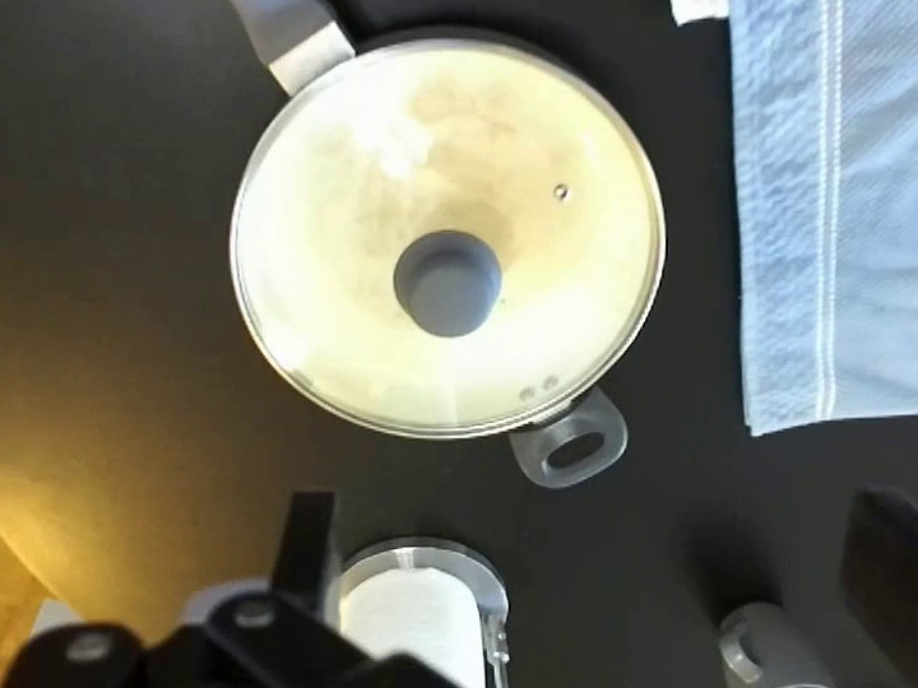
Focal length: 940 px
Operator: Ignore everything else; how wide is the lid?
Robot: 267mm
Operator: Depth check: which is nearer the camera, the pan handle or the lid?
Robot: I'd say the pan handle.
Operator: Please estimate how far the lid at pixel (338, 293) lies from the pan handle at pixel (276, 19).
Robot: My estimate is 184mm.
